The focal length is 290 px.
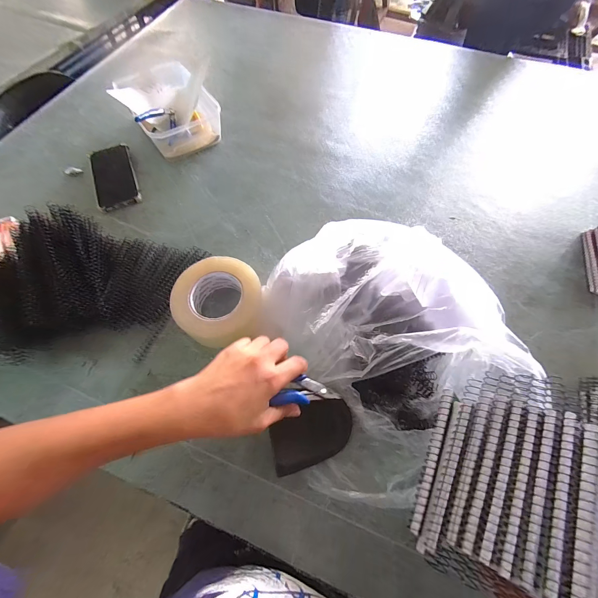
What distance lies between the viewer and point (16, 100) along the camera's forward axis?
968 millimetres

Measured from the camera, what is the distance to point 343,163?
61.6cm

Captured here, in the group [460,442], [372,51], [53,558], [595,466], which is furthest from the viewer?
[53,558]

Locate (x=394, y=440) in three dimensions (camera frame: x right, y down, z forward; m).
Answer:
(0.119, 0.175, 0.353)

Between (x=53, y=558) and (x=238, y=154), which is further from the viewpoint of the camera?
(x=53, y=558)

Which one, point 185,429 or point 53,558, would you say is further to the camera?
point 53,558

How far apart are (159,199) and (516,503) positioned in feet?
2.214

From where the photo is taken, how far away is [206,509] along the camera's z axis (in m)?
0.363

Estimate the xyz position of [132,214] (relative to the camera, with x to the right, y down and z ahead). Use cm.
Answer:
(-32.4, -16.4, 55.5)

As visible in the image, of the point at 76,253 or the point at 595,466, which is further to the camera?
the point at 76,253

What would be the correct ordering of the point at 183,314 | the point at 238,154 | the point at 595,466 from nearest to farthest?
1. the point at 595,466
2. the point at 183,314
3. the point at 238,154

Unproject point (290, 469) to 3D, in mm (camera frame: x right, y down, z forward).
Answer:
(-11, 209, 349)

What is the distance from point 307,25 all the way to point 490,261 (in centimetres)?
96.2

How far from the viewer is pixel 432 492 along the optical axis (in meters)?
0.251

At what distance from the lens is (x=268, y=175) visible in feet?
1.988

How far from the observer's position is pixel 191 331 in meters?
0.403

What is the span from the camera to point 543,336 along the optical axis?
44.6cm

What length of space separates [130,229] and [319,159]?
41.5 cm

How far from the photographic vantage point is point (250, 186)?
0.588m

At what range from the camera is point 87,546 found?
103.9 centimetres

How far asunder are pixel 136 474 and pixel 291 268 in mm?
352

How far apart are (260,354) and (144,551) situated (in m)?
1.342

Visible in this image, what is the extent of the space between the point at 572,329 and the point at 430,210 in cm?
30.0
